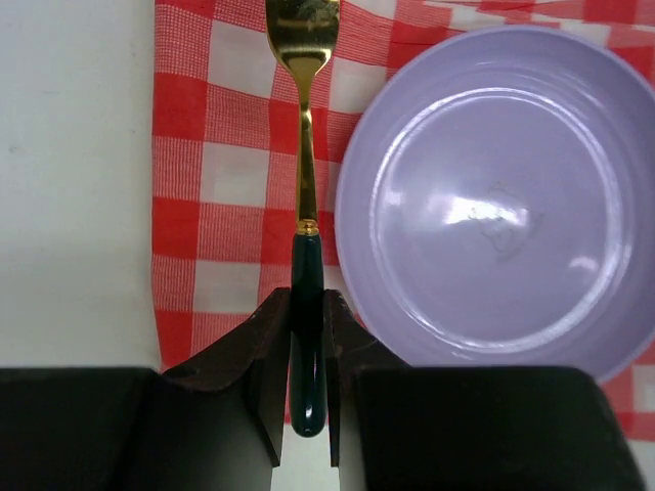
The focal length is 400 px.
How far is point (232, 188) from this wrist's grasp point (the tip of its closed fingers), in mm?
73

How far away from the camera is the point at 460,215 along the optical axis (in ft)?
0.740

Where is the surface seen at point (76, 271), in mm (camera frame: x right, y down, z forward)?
(-137, 11, 214)

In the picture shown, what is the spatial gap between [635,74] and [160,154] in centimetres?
24.5

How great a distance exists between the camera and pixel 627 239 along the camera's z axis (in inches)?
9.26

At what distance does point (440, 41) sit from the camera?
0.218 meters

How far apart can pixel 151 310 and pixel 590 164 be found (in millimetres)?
264

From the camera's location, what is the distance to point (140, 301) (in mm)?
218

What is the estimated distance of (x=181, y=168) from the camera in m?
0.183

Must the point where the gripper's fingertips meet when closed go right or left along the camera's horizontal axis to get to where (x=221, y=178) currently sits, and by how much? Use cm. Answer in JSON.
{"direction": "left", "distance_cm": 4.5}

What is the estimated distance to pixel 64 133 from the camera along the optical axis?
0.689ft

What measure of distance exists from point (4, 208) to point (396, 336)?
0.713 ft

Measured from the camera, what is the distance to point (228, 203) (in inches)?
7.50

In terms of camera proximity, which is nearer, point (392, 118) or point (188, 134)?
point (188, 134)

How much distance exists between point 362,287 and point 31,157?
187 mm

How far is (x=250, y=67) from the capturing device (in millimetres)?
186

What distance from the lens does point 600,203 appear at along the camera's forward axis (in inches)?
9.21

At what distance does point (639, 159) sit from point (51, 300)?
0.337m

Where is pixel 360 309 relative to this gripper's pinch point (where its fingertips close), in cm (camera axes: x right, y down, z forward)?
(2.1, 1.3, 5.0)

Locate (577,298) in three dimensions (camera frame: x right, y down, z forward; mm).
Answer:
(146, 28, 235)

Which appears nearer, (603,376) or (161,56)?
(161,56)

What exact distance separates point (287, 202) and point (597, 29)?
0.208 m

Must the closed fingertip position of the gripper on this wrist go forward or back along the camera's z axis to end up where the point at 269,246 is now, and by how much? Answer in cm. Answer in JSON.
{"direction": "forward", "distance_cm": 5.2}

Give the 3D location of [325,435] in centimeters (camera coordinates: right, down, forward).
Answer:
(-0.2, 10.8, 23.4)
